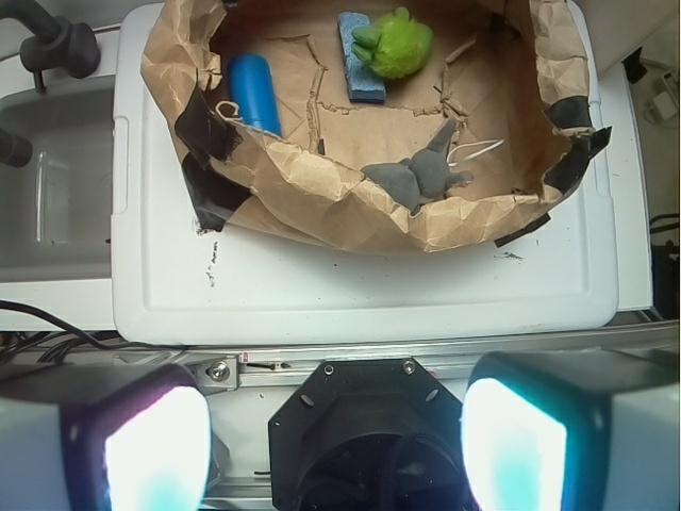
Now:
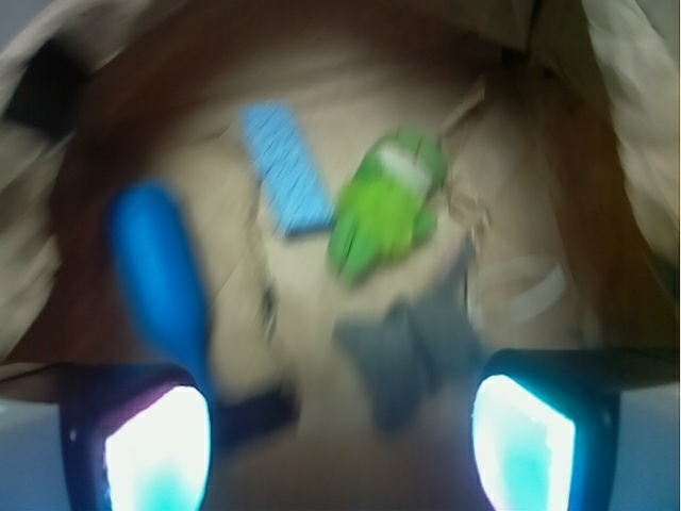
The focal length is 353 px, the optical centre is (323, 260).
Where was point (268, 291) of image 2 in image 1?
[328, 144]
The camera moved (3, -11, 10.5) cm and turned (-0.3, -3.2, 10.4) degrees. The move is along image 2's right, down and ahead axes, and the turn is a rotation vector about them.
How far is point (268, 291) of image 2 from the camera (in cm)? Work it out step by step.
Same point in image 1: (328, 144)
Lens distortion: small
Without the rotation = (328, 144) rotated by (0.3, 3.2, -10.4) degrees = (326, 141)
Parallax in y = 141 − 291 = -150 px
Pixels from centre = 141 − 260 = -119 px
Depth = (focal length × move down − pixels from centre × move ahead) ÷ parallax = (353 × (-11) − (-119) × 10.5) ÷ (-150) = (-3883 − (-1249.5)) ÷ (-150) = -2633.5 ÷ (-150) = 17.6 cm
